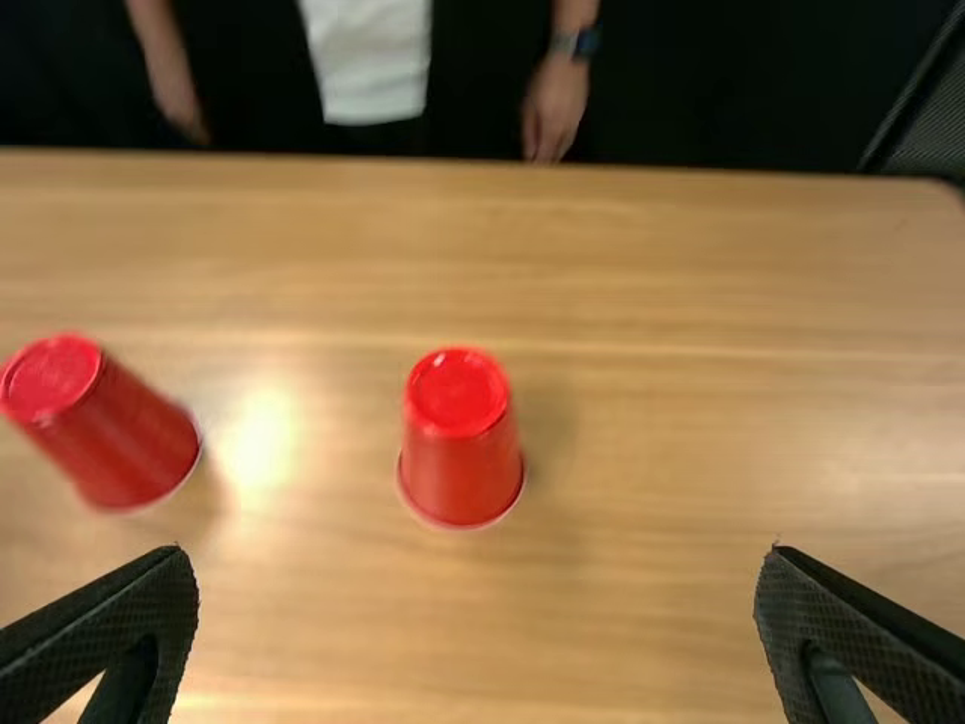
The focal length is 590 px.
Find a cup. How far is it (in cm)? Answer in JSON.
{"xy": [125, 444], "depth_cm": 38.2}
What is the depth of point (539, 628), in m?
0.379
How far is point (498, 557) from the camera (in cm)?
40.5
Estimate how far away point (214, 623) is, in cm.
38.2
